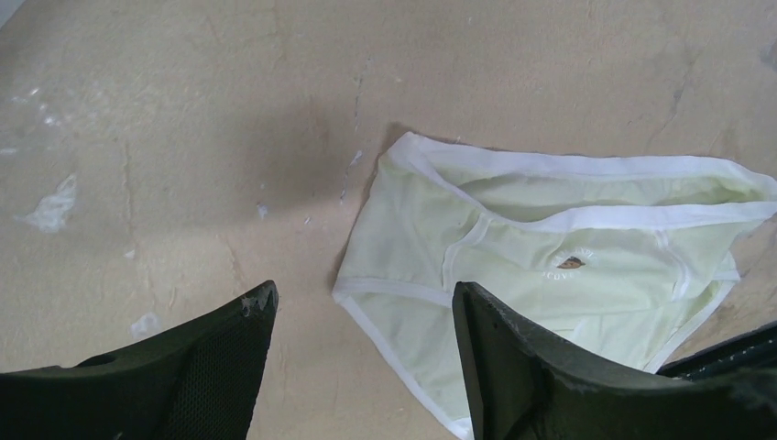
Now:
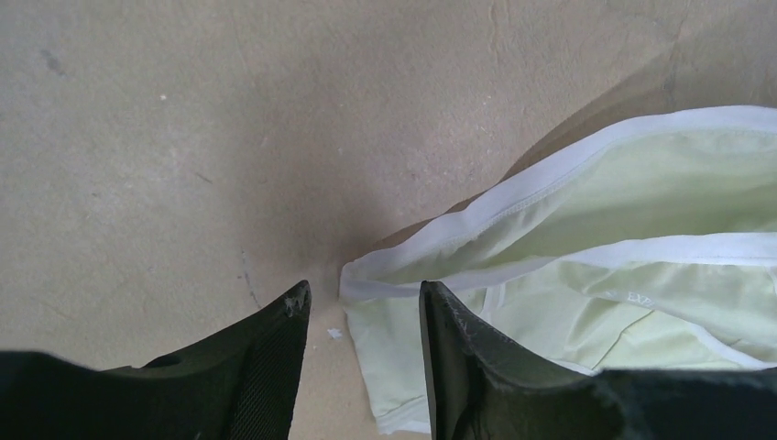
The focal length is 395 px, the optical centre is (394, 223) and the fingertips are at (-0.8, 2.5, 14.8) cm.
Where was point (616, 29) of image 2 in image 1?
[661, 35]
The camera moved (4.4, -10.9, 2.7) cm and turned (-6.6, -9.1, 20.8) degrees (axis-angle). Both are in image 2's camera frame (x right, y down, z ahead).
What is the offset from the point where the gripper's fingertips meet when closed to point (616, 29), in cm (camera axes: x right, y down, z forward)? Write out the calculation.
In image 1: (661, 35)
Lens distortion: small
Without the rotation = (661, 35) rotated by (6.6, 9.1, -20.8) degrees = (675, -168)
Parallax in y = -168 - 29 = -197 px
Pixels from centre = -168 - 223 = -391 px
Depth = (focal length · move down - pixels from centre · move ahead) / parallax = (395 · (-10.9) - (-391) · 2.7) / (-197) = (-4305.5 - (-1055.7)) / (-197) = -3249.8 / (-197) = 16.5 cm
Right of the camera ≈ 9.4 cm
Down from the camera ≈ -8.2 cm
Offset = (right, down, depth) - fingertips = (9.4, -8.2, 16.5) - (-0.8, 2.5, 14.8) = (10.2, -10.7, 1.7) cm
Would closing now pinch that exact spot? no
